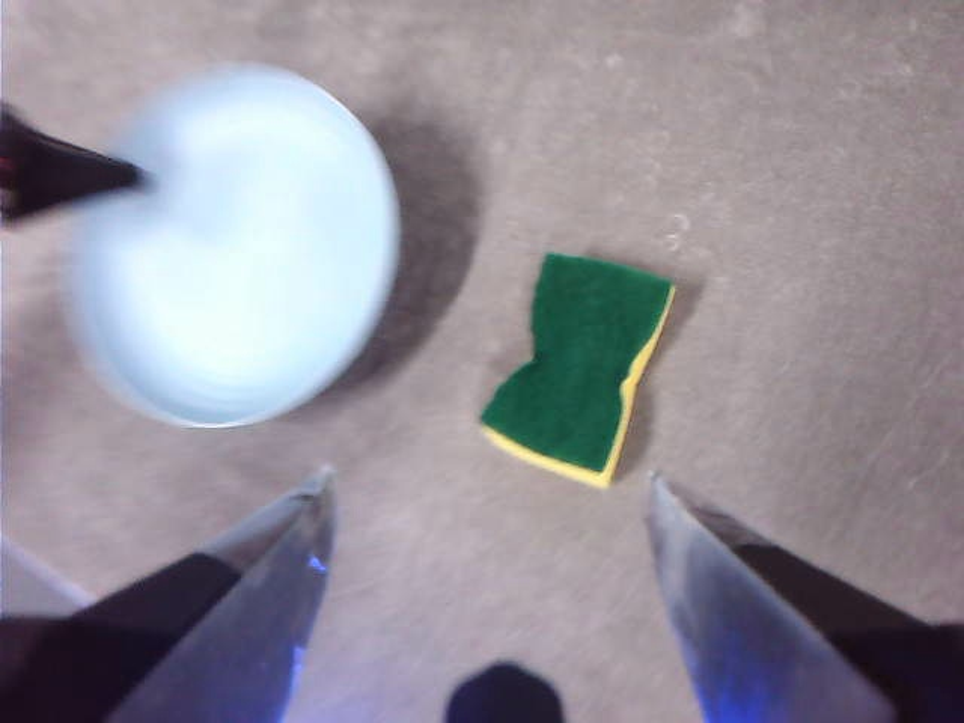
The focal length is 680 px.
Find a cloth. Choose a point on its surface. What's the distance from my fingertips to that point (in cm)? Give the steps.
Where the fingertips would meet: pixel (493, 490), depth ≈ 13.4 cm
Cloth: pixel (580, 366), depth ≈ 32.0 cm
Forward = object depth - fingertip depth = 32.0 - 13.4 = 18.6 cm
Right of the fingertips ≈ 4.1 cm
Down from the fingertips ≈ -2.2 cm
Total distance = √(forward² + right² + down²) = √(18.6² + 4.1² + (-2.2)²) = 19.2 cm
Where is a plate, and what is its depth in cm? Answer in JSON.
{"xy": [228, 249], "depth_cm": 42.0}
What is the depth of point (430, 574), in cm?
34.7
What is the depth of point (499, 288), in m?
0.385
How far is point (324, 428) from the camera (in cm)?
39.6
